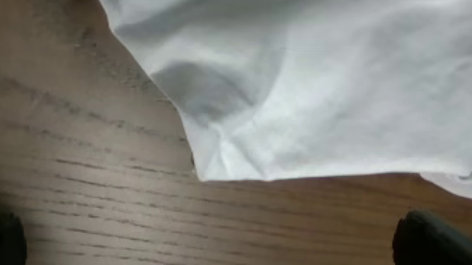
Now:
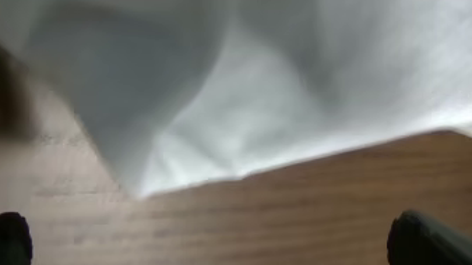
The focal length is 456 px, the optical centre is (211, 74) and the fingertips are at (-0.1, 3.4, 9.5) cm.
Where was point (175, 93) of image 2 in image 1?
[237, 117]
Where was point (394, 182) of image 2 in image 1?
[382, 213]
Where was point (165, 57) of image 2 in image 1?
[234, 94]
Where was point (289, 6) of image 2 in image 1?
[316, 74]
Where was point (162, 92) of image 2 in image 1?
[229, 115]
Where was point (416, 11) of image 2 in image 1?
[400, 90]
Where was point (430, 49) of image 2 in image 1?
[407, 116]
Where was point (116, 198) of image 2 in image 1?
[183, 181]
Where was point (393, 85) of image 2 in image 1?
[378, 136]
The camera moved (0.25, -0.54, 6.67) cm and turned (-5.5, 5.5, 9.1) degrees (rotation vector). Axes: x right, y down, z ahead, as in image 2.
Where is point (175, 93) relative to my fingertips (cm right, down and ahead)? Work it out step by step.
Match in image 1: (237, 117)
Lens distortion: small
Without the rotation = (237, 117) rotated by (5.5, -5.5, -9.1) degrees = (196, 72)
Disparity in x = 196 − 175 = 21 px
Pixels from centre = 196 − 211 = -15 px
Depth = (focal length × move right − pixels from centre × move ahead) ÷ disparity = (456 × 0.25 − (-15) × 6.67) ÷ 21 = (114 − (-100.05)) ÷ 21 = 214.05 ÷ 21 = 10.2 cm
Right of the camera = (x − centre x) × depth ÷ focal length = (175 − 211) × 10.2 ÷ 456 = -0.8 cm
Down from the camera = (y − centre y) × depth ÷ focal length = (93 − 74) × 10.2 ÷ 456 = 0.4 cm
From the fingertips = (right, down, depth) − fingertips = (-0.8, 0.4, 10.2) − (-0.1, 3.4, 9.5) = (-0.7, -3.0, 0.7) cm
Between the fingers? no
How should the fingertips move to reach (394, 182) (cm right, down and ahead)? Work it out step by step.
Match in image 1: (382, 213)
Lens distortion: small
Without the rotation = (382, 213) rotated by (5.5, -5.5, -9.1) degrees = (346, 139)
Disparity in x = 346 − 394 = -48 px
Pixels from centre = 346 − 211 = 135 px
Depth = (focal length × move right − pixels from centre × move ahead) ÷ disparity = (456 × 0.25 − 135 × 6.67) ÷ (-48) = (114 − 900.45) ÷ (-48) = -786.45 ÷ (-48) = 16.4 cm
Right of the camera = (x − centre x) × depth ÷ focal length = (394 − 211) × 16.4 ÷ 456 = 6.6 cm
Down from the camera = (y − centre y) × depth ÷ focal length = (182 − 74) × 16.4 ÷ 456 = 3.9 cm
From the fingertips = (right, down, depth) − fingertips = (6.6, 3.9, 16.4) − (-0.1, 3.4, 9.5) = (6.7, 0.5, 6.9) cm
Between the fingers? no
